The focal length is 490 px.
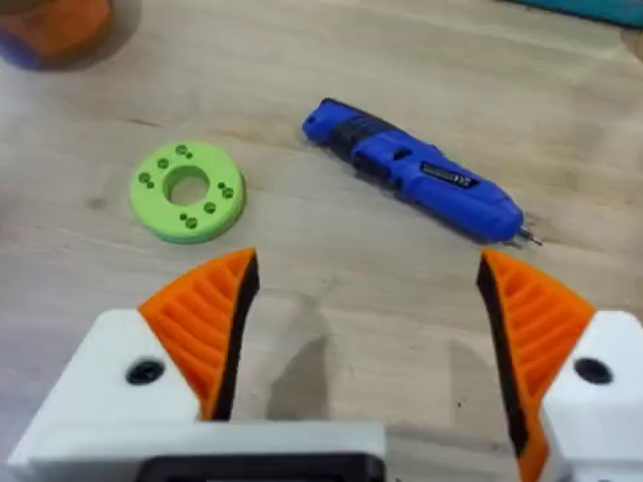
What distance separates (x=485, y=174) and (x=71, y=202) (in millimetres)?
386

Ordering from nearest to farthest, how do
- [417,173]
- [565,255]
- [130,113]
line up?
[417,173] < [130,113] < [565,255]

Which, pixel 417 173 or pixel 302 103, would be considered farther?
pixel 302 103

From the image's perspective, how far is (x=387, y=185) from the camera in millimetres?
473

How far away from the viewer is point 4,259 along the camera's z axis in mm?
430

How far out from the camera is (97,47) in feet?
1.476

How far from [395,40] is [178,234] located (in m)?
0.281

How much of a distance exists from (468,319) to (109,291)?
333 millimetres

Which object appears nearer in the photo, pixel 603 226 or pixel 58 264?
pixel 58 264

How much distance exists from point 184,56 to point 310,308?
0.259m

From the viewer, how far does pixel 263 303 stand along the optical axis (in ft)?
1.487

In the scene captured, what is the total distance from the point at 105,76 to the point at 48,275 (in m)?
0.179

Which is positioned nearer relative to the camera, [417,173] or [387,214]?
[417,173]

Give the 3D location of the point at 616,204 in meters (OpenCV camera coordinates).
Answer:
(0.318, -0.040, 0.505)

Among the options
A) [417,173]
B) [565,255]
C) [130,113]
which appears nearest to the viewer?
[417,173]

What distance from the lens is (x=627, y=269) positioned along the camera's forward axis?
19.84 inches

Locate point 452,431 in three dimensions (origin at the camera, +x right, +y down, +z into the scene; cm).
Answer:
(12.7, 18.6, 47.2)

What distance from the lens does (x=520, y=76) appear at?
0.497 metres

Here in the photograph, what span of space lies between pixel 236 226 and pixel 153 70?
15.9 centimetres

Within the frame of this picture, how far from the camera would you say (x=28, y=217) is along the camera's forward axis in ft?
1.423

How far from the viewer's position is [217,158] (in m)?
0.430

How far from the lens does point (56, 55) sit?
438mm

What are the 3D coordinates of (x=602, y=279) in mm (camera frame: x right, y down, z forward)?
(298, 41, 500)
